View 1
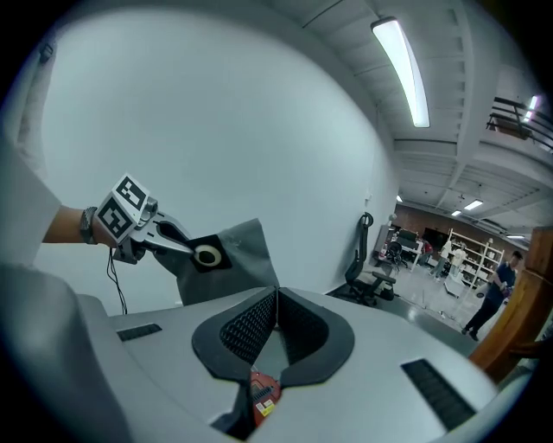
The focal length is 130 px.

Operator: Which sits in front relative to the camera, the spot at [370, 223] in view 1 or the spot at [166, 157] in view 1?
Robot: spot at [166, 157] in view 1
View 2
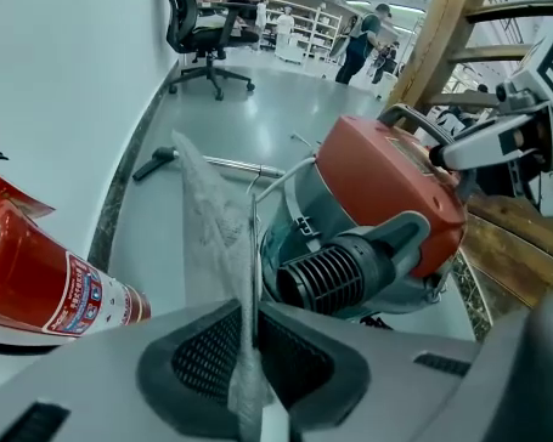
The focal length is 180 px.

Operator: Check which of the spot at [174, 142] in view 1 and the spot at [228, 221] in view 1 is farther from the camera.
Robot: spot at [228, 221] in view 1
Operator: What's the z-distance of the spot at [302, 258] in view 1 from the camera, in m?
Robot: 0.991
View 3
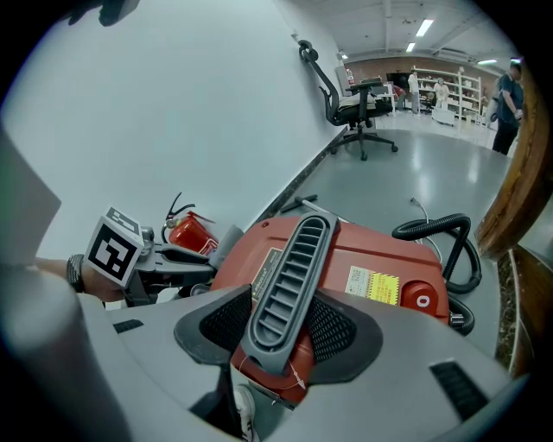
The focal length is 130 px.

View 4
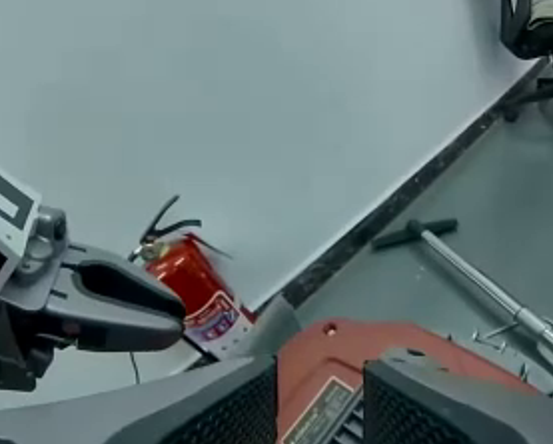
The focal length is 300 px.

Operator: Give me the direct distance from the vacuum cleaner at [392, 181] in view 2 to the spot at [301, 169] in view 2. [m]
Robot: 0.122
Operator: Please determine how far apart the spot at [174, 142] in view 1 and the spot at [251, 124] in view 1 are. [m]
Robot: 0.358
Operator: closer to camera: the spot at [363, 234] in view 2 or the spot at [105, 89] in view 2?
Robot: spot at [363, 234] in view 2
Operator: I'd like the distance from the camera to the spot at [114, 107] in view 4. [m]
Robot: 0.514
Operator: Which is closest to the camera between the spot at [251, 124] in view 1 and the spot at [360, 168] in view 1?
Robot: spot at [251, 124] in view 1
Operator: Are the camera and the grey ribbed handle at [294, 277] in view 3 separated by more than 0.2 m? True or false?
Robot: false
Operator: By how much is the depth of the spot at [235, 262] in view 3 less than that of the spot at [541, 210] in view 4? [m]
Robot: 0.534
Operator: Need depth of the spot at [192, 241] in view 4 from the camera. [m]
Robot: 0.574
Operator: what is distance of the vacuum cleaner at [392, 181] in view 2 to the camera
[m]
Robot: 0.141
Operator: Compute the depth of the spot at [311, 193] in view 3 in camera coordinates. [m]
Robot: 0.916
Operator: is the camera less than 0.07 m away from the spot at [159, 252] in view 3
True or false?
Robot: false
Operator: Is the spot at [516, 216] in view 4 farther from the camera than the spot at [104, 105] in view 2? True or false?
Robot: true
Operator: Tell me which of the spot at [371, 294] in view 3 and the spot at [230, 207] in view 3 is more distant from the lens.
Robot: spot at [230, 207] in view 3
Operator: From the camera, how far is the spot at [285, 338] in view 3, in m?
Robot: 0.067
